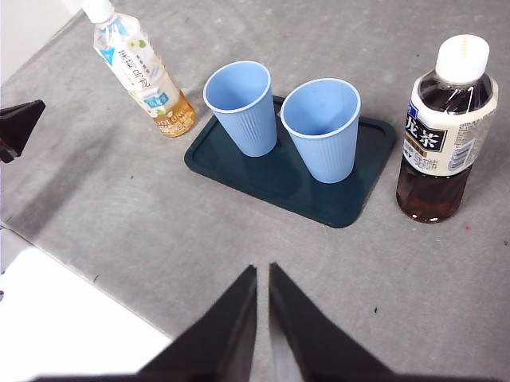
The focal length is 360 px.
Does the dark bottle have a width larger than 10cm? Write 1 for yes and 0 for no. 0
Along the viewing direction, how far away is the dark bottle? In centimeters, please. 26.8cm
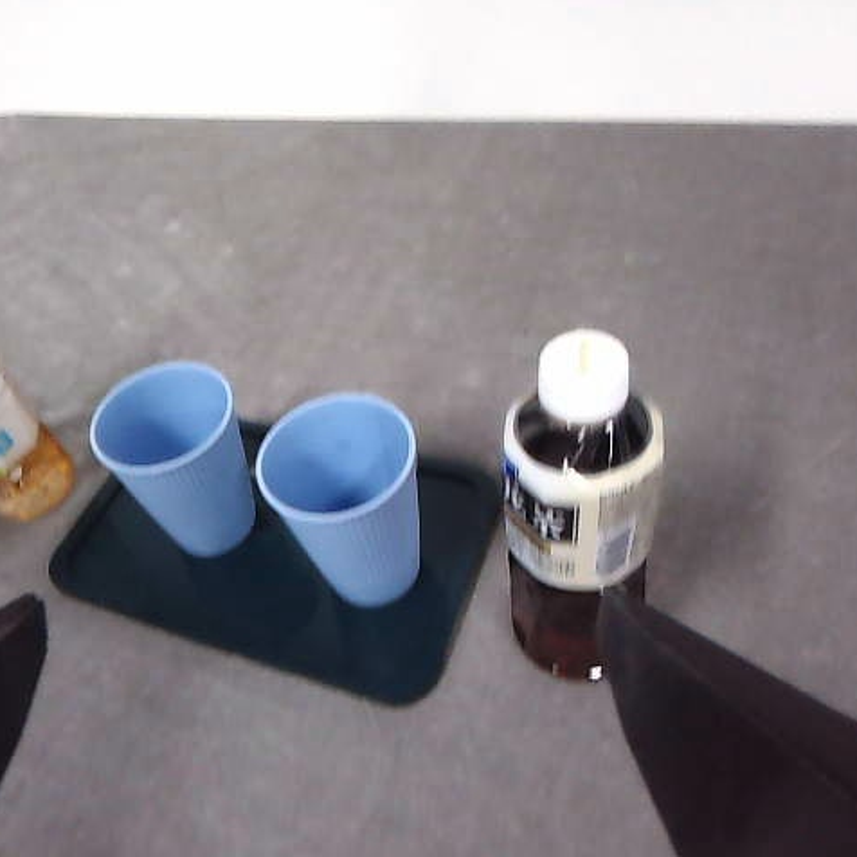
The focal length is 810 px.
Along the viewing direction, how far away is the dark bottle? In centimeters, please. 30.1cm
